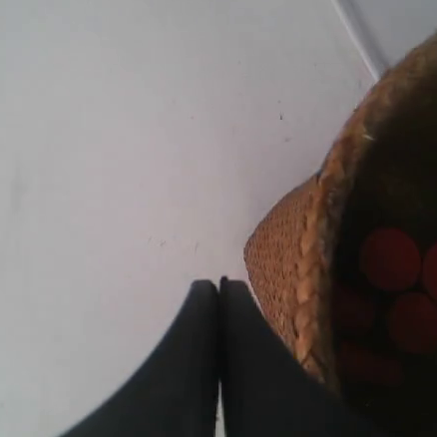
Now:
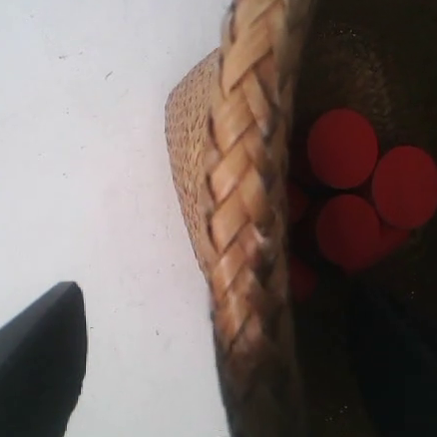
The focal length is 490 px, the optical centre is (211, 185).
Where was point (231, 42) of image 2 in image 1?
[297, 334]
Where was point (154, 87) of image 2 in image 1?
[232, 243]
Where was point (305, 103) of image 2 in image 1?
[351, 219]
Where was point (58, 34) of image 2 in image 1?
[157, 225]
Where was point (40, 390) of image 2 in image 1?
on the gripper
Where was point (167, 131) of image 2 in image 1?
[250, 277]
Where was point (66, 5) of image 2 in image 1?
[158, 203]
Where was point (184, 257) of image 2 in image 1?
hidden
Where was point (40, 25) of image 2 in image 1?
[144, 223]
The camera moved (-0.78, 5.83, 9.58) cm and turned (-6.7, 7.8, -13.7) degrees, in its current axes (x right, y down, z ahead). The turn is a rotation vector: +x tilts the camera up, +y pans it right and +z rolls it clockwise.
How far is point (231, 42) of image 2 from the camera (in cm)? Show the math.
Same point in image 1: (297, 334)
Lens distortion: small
With the camera's turn undone = (297, 334) rotated by (6.7, -7.8, 13.7) degrees = (199, 280)
Parallax in y = 280 - 42 = 238 px
Pixels from centre = 280 - 185 = 95 px
Depth = (focal length · move down - pixels from centre · move ahead) / parallax = (490 · 5.83 - 95 · 9.58) / 238 = (2856.7 - 910.1) / 238 = 1946.6 / 238 = 8.2 cm
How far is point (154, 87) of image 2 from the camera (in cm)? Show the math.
Same point in image 1: (232, 243)
Lens distortion: small
With the camera's turn undone = (232, 243) rotated by (6.7, -7.8, 13.7) degrees = (158, 181)
Parallax in y = 181 - 87 = 94 px
Pixels from centre = 181 - 185 = -4 px
Depth = (focal length · move down - pixels from centre · move ahead) / parallax = (490 · 5.83 - (-4) · 9.58) / 94 = (2856.7 - (-38.32)) / 94 = 2895.02 / 94 = 30.8 cm
